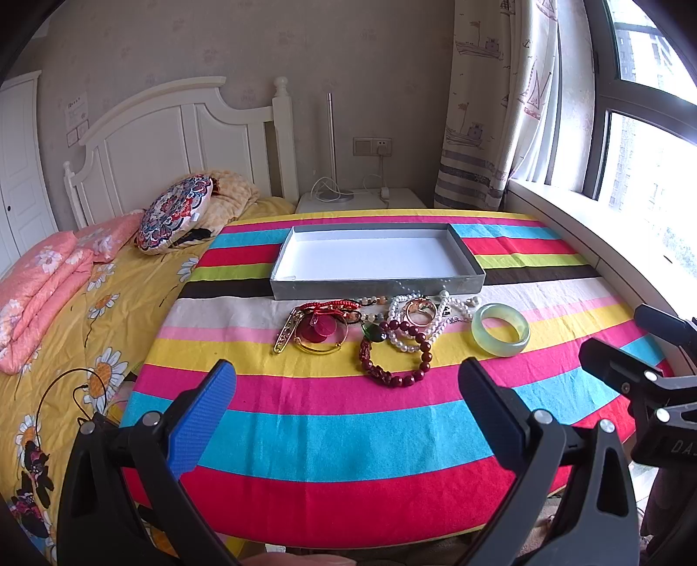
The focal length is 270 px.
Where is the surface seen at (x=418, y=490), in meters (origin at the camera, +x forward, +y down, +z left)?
(0.164, 0.163, -0.057)

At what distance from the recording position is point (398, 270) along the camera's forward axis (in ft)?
1.30

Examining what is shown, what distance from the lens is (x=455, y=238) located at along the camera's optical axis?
0.43 m

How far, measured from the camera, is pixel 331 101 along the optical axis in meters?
0.89

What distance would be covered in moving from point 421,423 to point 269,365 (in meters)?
0.17

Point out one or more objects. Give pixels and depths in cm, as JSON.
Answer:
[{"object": "shallow grey tray", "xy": [471, 261], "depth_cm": 37.9}]

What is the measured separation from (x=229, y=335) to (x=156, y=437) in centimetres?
26.9

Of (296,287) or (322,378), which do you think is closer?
(322,378)

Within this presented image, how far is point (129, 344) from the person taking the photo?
469 mm

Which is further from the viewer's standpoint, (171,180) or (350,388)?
(171,180)

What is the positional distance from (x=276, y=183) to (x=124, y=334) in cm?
90.3

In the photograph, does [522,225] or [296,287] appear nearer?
[296,287]

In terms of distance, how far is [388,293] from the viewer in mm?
348

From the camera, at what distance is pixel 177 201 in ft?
2.61

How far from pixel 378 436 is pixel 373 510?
2.67 inches

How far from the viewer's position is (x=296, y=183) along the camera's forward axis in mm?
1133

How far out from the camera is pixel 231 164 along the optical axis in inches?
41.27

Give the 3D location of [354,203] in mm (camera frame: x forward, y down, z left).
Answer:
(1043, -335, -29)
